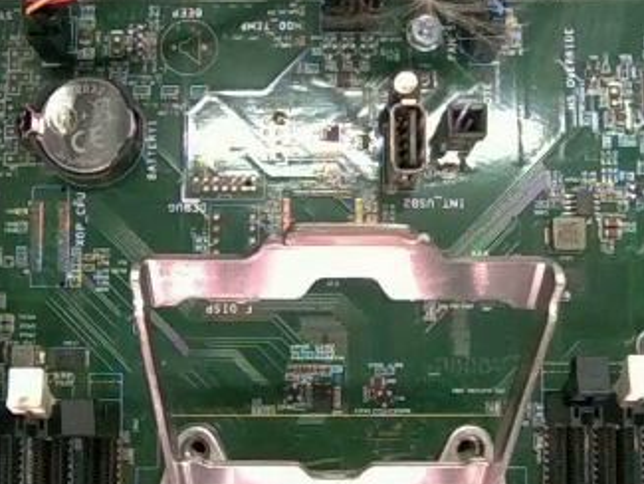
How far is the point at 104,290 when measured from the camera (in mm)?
162

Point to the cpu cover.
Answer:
(349, 274)

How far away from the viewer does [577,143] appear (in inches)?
6.70

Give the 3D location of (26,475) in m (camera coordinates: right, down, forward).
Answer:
(-0.059, 0.047, 0.151)

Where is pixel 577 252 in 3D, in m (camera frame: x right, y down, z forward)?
(0.053, 0.003, 0.166)

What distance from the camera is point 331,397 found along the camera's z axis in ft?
0.522

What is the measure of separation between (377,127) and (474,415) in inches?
2.50

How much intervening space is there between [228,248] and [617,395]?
0.083m

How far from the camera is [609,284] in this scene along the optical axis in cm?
16.5

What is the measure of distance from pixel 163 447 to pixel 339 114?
0.078 meters

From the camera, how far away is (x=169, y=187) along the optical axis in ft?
0.546

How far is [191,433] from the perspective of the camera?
0.514 feet

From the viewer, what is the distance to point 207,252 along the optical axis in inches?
6.45

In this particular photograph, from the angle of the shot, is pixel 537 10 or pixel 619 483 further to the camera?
pixel 537 10

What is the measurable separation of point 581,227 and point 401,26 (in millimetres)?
57

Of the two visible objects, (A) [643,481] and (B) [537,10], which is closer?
(A) [643,481]

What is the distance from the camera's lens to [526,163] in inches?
6.66
